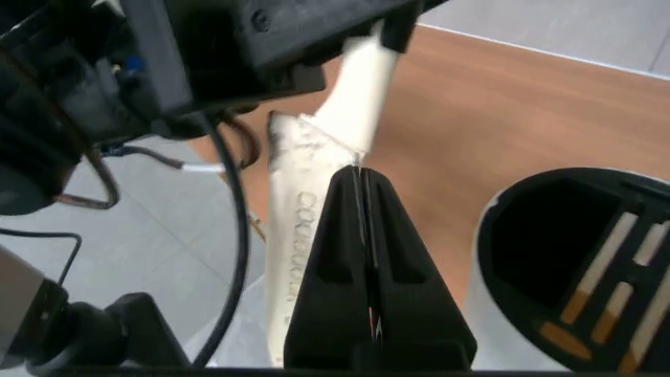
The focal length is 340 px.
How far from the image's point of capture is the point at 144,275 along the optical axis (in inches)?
40.05

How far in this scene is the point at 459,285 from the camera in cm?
40.7

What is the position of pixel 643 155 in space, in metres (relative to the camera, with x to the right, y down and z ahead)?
(0.416, -0.044, 0.456)

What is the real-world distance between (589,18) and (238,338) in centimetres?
132.2

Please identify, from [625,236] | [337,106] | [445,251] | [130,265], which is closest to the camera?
[337,106]

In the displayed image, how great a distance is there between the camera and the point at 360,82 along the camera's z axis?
0.146 metres

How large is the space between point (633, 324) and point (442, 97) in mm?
527

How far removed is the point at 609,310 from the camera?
18.2cm

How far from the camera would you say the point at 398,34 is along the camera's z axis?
135 mm

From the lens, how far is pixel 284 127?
0.165 meters

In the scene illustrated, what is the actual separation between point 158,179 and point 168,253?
25.4cm

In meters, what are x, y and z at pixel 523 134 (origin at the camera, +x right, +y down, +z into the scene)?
(0.298, -0.084, 0.533)

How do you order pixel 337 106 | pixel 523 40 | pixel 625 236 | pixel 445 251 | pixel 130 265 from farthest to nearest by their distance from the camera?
1. pixel 130 265
2. pixel 523 40
3. pixel 445 251
4. pixel 625 236
5. pixel 337 106

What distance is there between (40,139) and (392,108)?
0.548m

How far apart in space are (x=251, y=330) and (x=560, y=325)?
1.229 m

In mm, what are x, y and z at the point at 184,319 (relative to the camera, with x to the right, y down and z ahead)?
(-520, 461, 1187)

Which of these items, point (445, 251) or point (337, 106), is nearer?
point (337, 106)

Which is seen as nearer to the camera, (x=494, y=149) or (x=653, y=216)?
(x=653, y=216)

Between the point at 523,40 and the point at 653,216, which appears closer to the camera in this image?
the point at 653,216

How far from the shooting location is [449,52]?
0.737 m

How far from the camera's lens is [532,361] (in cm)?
18.5

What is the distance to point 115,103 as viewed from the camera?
0.620 ft

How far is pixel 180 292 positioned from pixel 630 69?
1.265m
